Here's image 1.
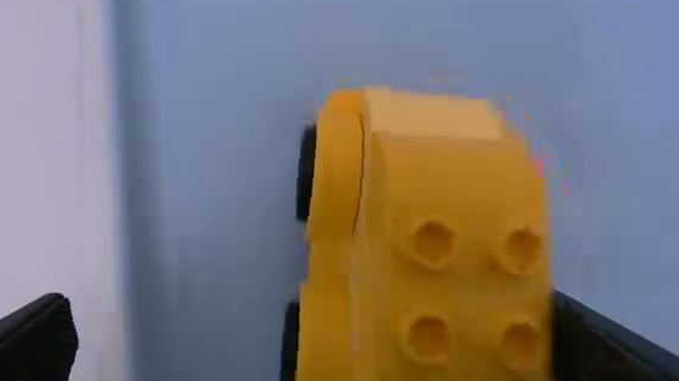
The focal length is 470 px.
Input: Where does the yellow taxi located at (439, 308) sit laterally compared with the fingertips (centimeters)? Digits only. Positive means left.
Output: -2.3
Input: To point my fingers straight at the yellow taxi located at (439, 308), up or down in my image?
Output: up
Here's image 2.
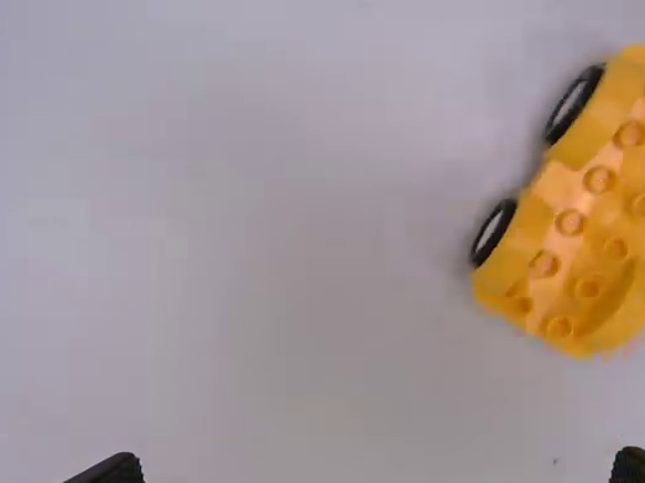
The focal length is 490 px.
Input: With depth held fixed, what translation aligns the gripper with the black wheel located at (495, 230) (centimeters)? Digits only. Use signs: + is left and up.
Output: (-3.9, +2.4)
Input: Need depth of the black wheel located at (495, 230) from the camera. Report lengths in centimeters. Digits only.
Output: 15.9
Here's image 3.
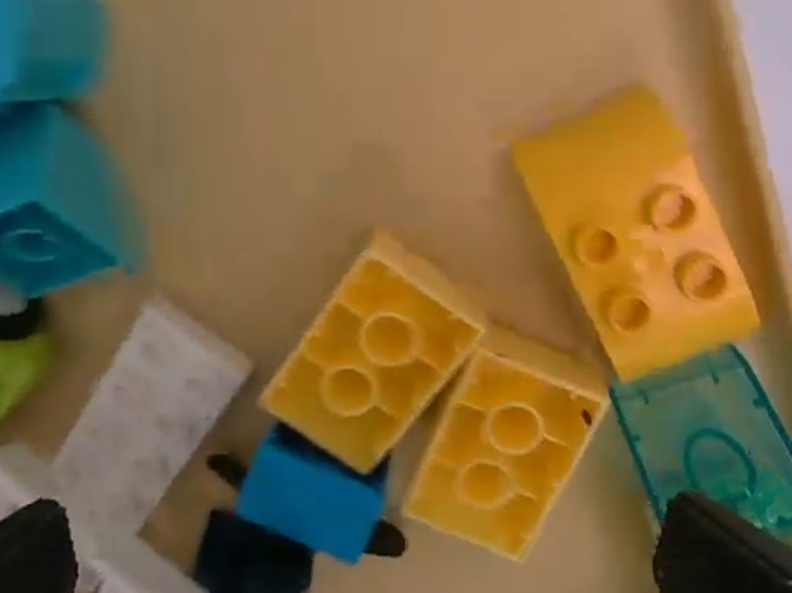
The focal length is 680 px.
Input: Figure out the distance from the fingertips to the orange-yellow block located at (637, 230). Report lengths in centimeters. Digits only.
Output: 8.8
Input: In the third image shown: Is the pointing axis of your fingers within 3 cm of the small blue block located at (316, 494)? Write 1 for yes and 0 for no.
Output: 0
